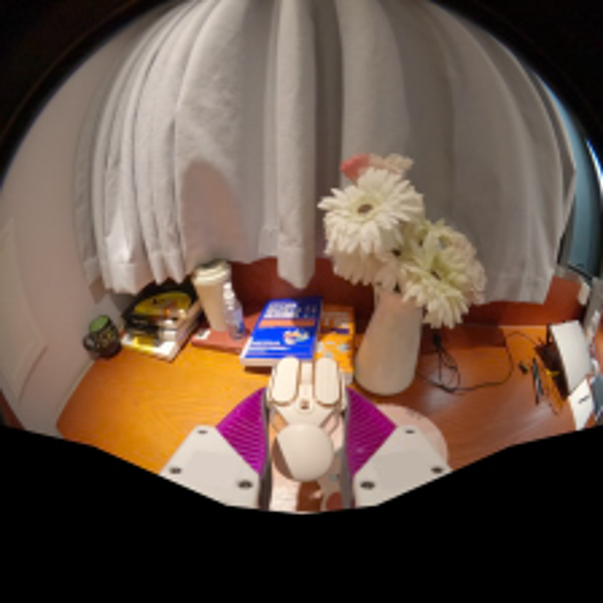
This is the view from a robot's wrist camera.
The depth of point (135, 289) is 38.9 cm.
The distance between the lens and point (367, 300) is 57.5 cm.
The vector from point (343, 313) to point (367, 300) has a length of 7.4 cm.
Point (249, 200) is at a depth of 43.5 cm.
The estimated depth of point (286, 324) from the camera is 51.3 cm.
